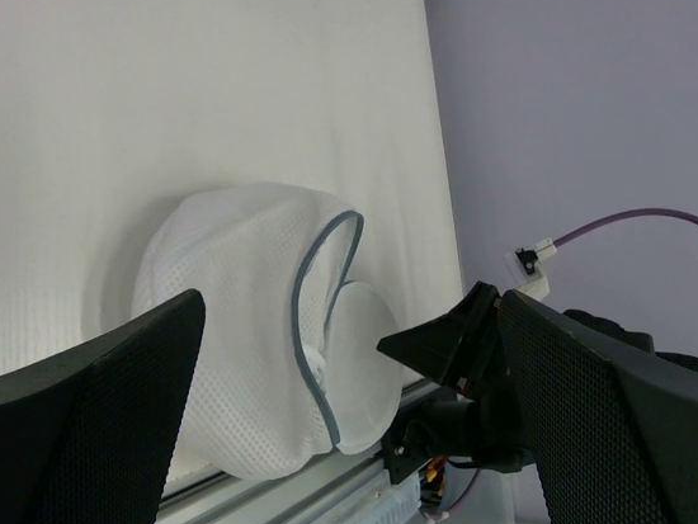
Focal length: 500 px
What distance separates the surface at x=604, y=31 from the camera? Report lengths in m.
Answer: 0.77 metres.
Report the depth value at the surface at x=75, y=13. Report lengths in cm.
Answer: 31 centimetres.
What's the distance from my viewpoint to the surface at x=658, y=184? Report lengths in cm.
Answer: 73 centimetres.
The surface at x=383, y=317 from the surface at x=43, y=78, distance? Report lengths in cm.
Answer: 40 centimetres.
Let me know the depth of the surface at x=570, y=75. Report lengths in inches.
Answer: 32 inches.
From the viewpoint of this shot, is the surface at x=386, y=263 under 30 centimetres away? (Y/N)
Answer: N.
